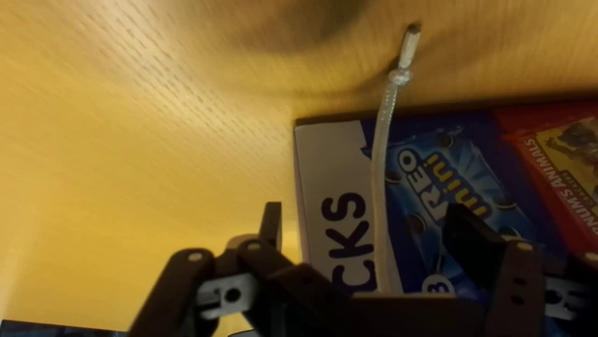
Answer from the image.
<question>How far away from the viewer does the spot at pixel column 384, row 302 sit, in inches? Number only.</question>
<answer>4</answer>
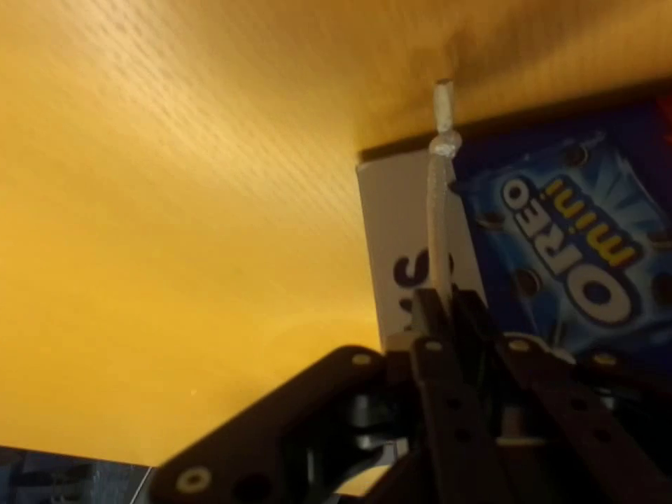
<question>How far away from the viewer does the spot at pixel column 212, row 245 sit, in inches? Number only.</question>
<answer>12</answer>
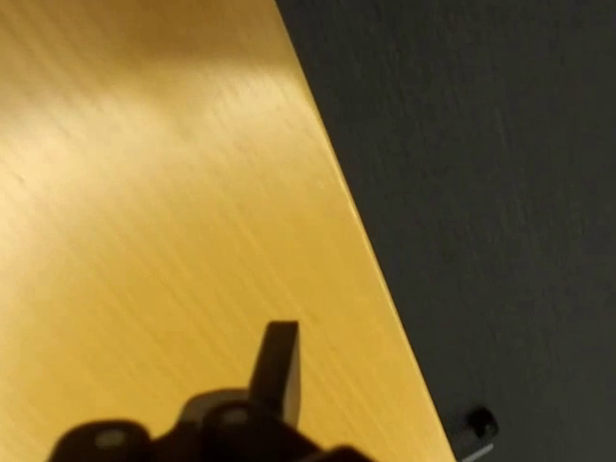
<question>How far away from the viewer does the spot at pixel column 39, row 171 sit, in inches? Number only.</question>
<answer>10</answer>
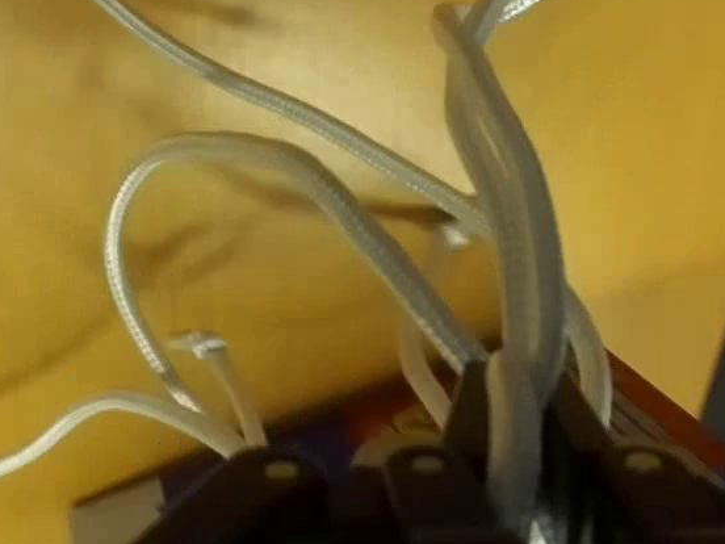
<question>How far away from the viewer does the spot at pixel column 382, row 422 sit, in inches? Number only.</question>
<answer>16</answer>
